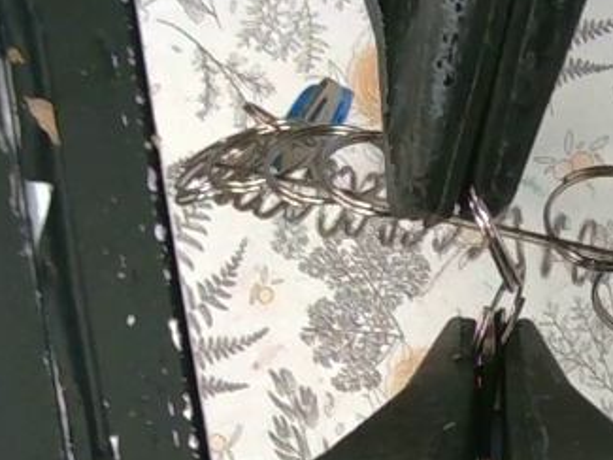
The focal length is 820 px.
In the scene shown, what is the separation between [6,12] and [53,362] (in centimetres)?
16.8

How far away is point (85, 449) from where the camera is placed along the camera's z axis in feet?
1.36

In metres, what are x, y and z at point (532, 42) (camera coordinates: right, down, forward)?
(0.028, -0.023, 0.098)

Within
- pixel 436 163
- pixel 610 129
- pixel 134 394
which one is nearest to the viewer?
pixel 436 163

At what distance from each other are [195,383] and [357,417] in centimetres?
7.9

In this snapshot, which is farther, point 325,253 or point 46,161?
point 46,161

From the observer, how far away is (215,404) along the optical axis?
404 mm

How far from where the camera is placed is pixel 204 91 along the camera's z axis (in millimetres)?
408

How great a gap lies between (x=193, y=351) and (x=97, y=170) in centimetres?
9.7

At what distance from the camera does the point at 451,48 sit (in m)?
0.10

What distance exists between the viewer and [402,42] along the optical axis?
115mm

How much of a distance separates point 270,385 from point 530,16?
32.1 centimetres

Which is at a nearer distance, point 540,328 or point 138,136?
point 540,328

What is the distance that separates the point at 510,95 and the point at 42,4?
0.37 meters

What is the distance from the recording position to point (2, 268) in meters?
0.42

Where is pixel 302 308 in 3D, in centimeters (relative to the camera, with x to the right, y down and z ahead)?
(0.0, 3.7, 39.6)

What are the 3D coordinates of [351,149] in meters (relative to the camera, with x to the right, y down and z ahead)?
(0.023, -0.038, 0.394)

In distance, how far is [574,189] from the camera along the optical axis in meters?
0.37

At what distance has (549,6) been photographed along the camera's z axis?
0.313ft

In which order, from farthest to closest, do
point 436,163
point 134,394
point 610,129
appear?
1. point 134,394
2. point 610,129
3. point 436,163

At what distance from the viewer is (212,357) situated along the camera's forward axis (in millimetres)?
405

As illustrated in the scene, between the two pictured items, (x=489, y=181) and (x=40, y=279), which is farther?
(x=40, y=279)

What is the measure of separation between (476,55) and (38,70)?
14.19 inches
